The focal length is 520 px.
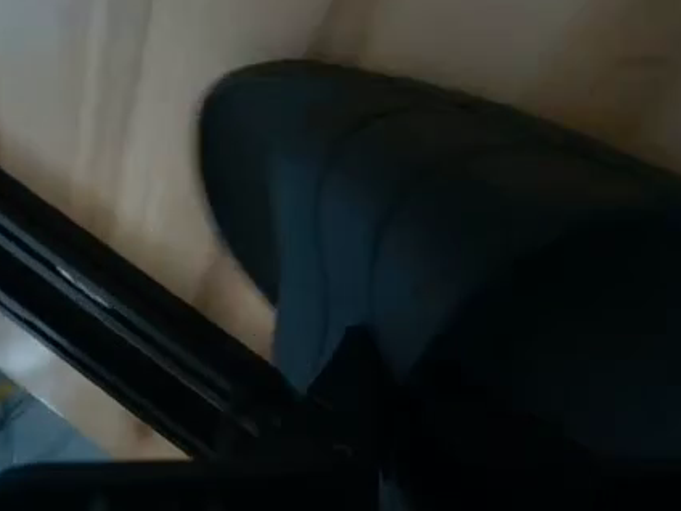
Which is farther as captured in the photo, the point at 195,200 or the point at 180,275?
the point at 180,275

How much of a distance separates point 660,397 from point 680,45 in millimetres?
86

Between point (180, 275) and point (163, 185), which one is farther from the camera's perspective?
point (180, 275)

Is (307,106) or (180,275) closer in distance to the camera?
(307,106)

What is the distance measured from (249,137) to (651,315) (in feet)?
0.404

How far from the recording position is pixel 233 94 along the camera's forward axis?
163 mm

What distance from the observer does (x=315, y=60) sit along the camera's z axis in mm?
153

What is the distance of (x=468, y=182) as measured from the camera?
105 mm

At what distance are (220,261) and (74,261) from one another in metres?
0.076

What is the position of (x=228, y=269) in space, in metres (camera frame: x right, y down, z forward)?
(-0.045, 0.006, 0.211)

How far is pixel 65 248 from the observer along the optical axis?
0.235 m

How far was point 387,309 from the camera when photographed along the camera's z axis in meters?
0.101

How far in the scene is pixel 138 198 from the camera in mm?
213

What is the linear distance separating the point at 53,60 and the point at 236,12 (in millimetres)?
88

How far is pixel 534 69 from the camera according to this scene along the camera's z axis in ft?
0.426

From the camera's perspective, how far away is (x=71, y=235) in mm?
238

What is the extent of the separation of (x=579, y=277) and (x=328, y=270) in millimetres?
63

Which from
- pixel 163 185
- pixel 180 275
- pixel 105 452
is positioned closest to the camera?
pixel 163 185

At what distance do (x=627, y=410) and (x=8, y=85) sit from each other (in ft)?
0.832

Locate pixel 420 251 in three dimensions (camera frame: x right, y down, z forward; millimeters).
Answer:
(15, -1, 99)

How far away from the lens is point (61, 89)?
202 millimetres

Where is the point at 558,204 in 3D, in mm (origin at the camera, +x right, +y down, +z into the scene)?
(41, -10, 99)

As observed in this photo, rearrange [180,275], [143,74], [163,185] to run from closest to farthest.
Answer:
[143,74]
[163,185]
[180,275]
